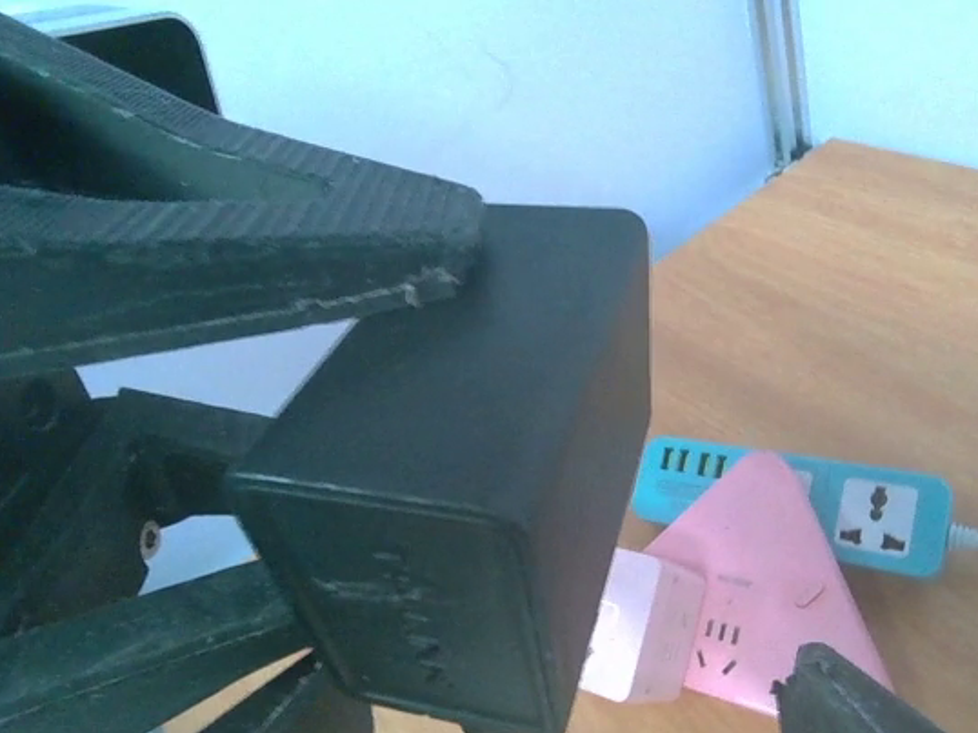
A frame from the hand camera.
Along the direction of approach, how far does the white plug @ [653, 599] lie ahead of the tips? About 16 cm.
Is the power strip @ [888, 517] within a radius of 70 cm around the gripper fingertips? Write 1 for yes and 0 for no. 1
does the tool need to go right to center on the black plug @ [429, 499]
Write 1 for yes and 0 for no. 0
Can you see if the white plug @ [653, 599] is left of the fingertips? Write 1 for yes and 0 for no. 0
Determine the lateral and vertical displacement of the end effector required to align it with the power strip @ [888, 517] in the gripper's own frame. 15 cm to the right, 11 cm down.
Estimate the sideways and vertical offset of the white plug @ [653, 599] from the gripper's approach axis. 3 cm to the right, 11 cm down.
